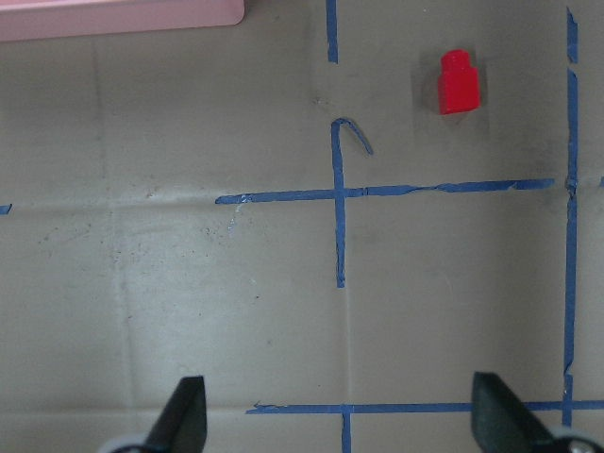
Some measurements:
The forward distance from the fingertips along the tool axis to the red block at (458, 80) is 27.7 centimetres.
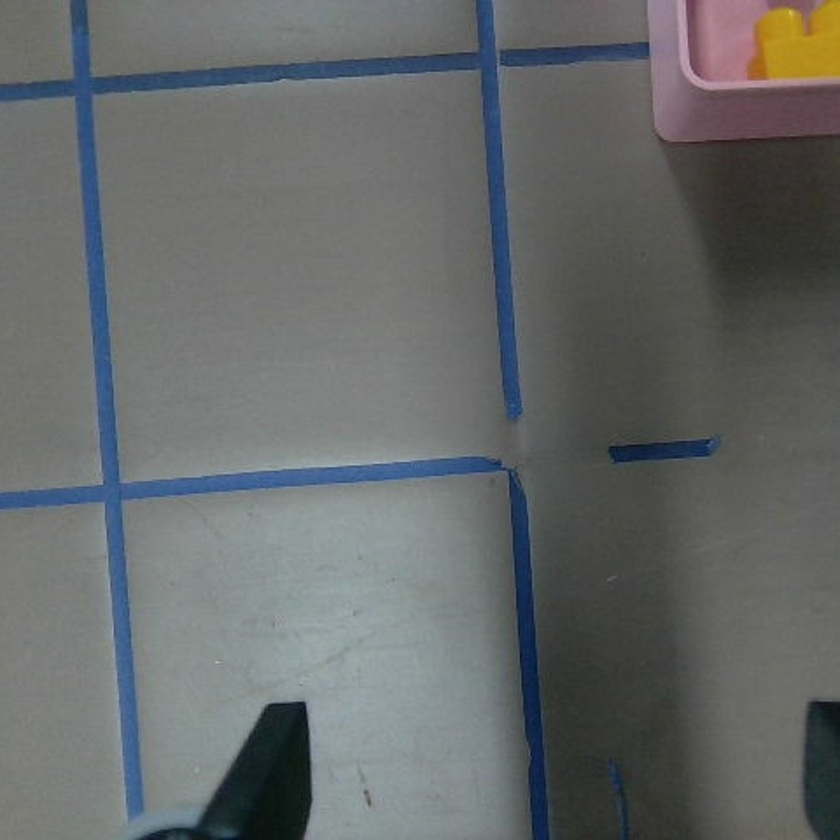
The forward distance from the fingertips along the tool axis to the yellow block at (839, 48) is 33.1 centimetres.
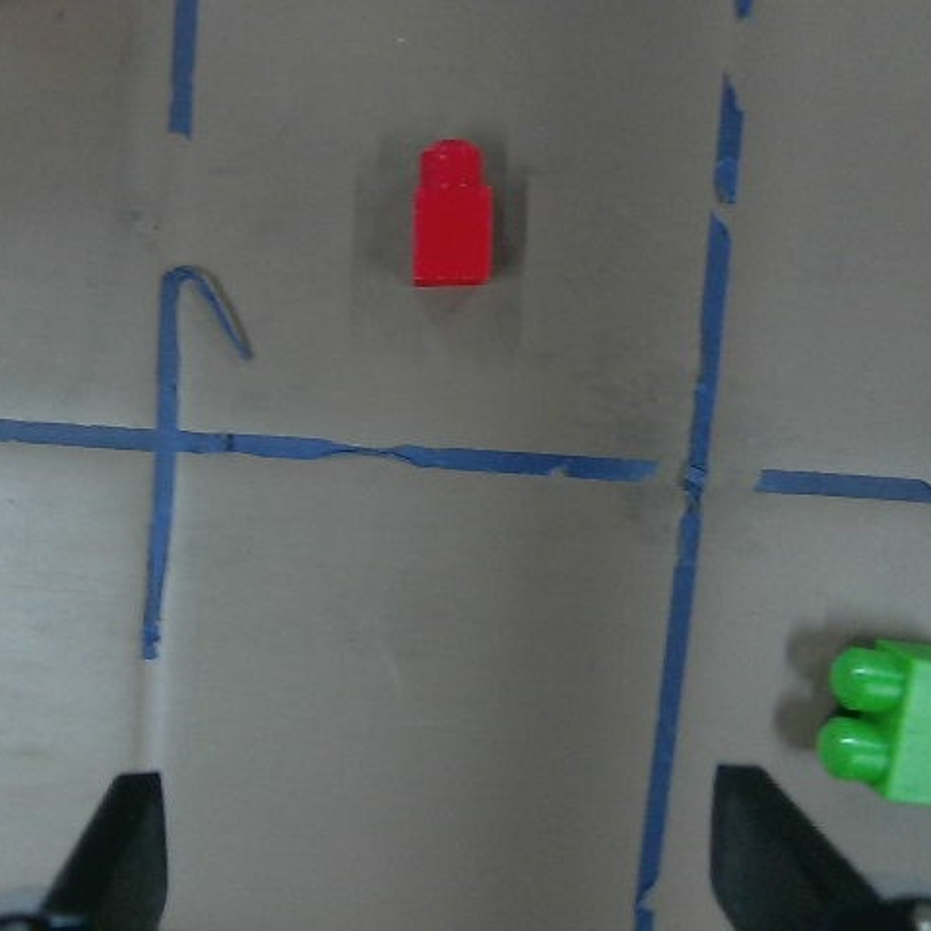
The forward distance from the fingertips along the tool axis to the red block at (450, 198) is 22.2 centimetres.
